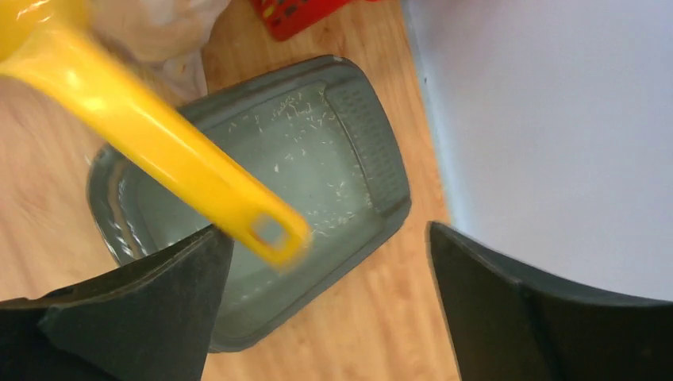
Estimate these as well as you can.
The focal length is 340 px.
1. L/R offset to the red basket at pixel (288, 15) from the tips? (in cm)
left: 5
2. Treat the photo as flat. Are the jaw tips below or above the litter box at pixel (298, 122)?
below
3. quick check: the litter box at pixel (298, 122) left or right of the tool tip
left
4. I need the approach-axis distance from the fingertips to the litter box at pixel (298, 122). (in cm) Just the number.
29
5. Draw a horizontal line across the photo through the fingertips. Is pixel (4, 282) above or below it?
below
